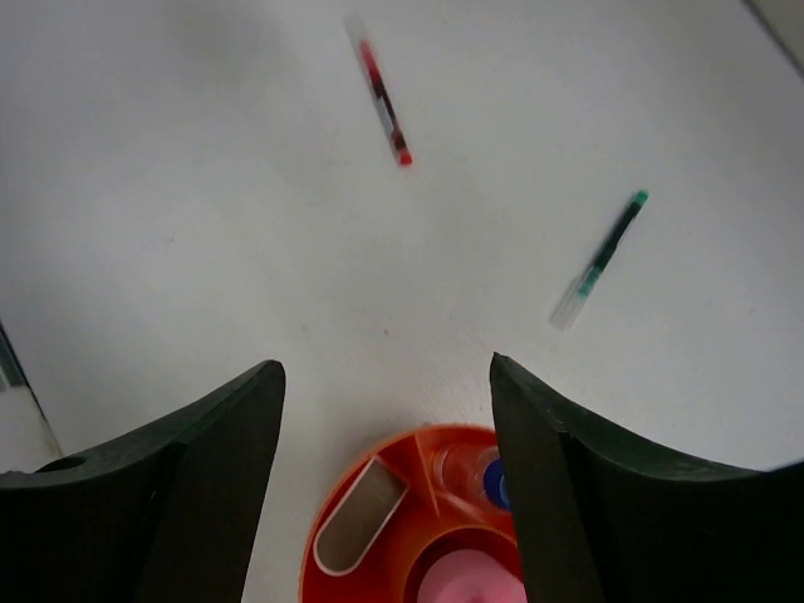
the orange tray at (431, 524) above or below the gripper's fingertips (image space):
below
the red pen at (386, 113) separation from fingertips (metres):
0.299
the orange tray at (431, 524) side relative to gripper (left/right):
right
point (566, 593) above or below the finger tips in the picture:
below
